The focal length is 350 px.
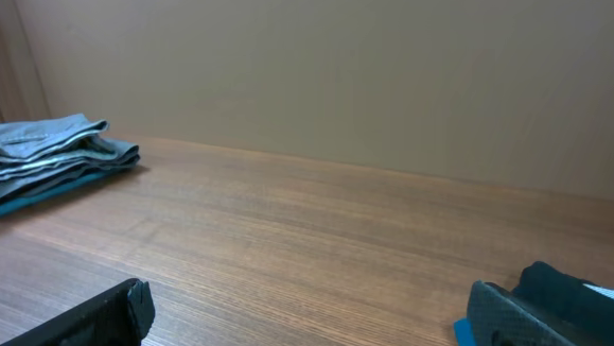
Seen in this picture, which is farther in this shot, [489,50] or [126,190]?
[126,190]

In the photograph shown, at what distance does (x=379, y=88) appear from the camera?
57.1 centimetres

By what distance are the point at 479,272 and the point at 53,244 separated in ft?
1.702

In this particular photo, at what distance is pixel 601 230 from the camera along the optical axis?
17.44 inches

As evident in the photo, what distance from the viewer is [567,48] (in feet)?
1.480

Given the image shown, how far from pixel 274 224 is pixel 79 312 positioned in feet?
1.327

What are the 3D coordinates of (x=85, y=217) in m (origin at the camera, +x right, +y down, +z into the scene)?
(-0.321, 0.064, 0.498)

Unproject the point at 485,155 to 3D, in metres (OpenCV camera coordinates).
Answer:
(0.288, -0.028, 0.550)

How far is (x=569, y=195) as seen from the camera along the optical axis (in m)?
0.526

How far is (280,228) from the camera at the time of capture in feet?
1.515

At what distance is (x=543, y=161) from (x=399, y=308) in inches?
14.31

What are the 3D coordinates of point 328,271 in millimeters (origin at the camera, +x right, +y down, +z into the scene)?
(24, 110, 386)

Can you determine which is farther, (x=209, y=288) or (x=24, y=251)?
(x=24, y=251)

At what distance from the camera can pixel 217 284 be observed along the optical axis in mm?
368

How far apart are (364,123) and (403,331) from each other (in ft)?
1.229

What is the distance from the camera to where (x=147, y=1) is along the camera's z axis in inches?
26.33

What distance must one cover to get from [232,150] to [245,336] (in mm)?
471

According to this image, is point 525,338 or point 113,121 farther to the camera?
point 113,121

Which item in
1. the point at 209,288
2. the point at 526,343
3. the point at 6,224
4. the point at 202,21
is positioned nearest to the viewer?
the point at 526,343

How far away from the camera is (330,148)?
0.652m

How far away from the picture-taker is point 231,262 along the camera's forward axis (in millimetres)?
402

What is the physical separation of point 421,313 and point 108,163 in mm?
548

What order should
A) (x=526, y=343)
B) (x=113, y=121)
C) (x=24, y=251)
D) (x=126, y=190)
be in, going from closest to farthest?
(x=526, y=343), (x=24, y=251), (x=126, y=190), (x=113, y=121)
